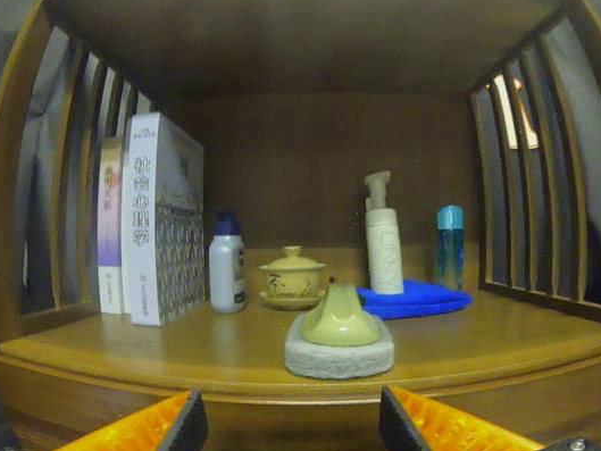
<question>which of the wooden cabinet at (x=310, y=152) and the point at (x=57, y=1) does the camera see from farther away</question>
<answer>The more distant is the wooden cabinet at (x=310, y=152).</answer>
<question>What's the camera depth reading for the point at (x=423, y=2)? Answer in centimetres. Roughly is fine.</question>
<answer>Maybe 31 centimetres.</answer>
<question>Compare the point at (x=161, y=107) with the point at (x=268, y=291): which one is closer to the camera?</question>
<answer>I'd say the point at (x=268, y=291).</answer>
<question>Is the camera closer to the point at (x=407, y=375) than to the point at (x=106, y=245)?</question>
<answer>yes</answer>
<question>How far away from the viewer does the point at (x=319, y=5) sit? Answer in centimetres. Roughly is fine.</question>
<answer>The depth is 32 centimetres.</answer>
